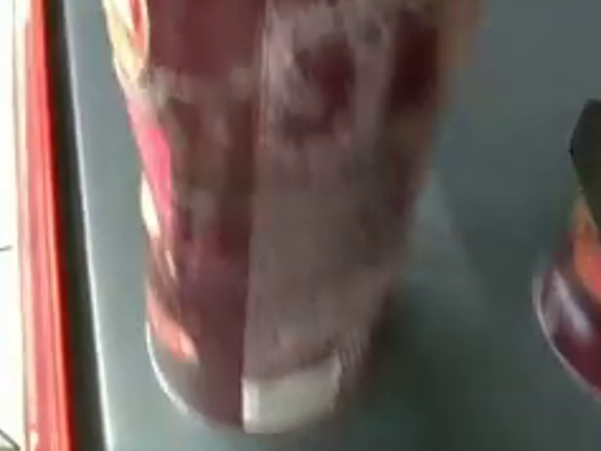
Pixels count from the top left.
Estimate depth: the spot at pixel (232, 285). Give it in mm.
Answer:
Around 158 mm.
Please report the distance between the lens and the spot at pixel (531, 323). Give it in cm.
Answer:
Maybe 26.8 cm.
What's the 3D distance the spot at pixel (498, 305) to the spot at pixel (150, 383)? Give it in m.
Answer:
They're about 0.110 m apart.
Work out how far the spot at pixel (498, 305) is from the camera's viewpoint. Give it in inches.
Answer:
It's 10.7 in away.
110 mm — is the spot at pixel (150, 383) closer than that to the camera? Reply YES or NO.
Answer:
NO
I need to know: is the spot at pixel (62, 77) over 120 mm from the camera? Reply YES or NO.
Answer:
YES
